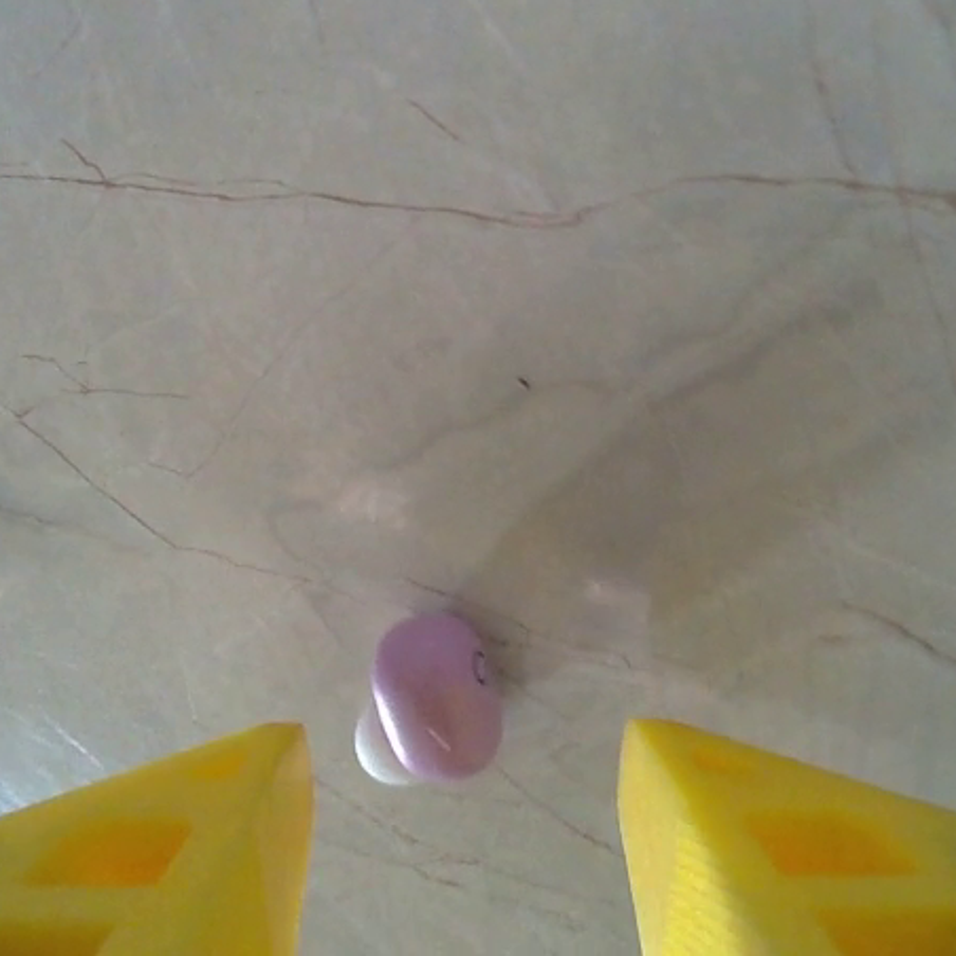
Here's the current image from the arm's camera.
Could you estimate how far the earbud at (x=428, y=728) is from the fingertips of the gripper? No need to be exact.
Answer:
1 centimeter
